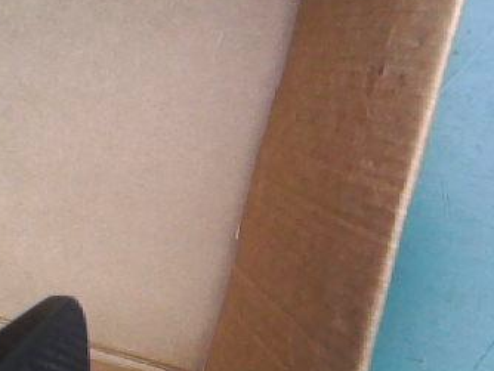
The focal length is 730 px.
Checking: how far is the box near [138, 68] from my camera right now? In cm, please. 29.0 cm.
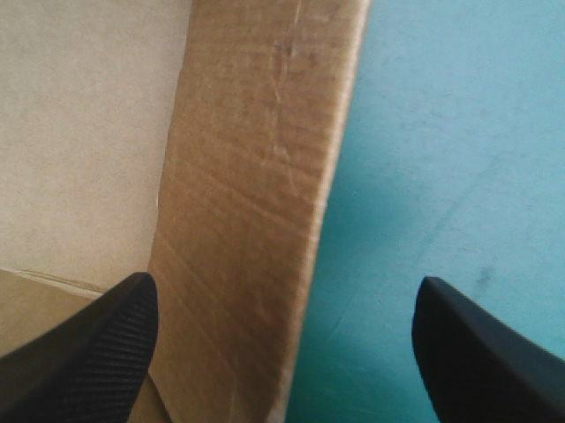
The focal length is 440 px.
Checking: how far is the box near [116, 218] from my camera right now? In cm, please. 22.2 cm.
